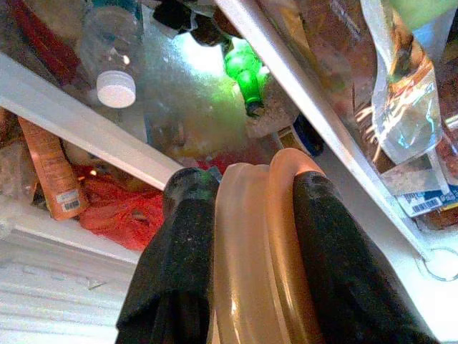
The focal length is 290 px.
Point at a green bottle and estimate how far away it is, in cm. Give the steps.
Pixel: (242, 64)
Endpoints: (230, 41), (263, 105)
Size in the image = √((263 - 230)² + (105 - 41)²) = 72 px
Actual size ≈ 12.2 cm
Distance from the camera = focal length × actual size / size in the image = 290 × 12.2 / 72 = 49.1 cm
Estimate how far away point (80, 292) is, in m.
0.618
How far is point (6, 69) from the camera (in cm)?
19.8
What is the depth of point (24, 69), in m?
0.209
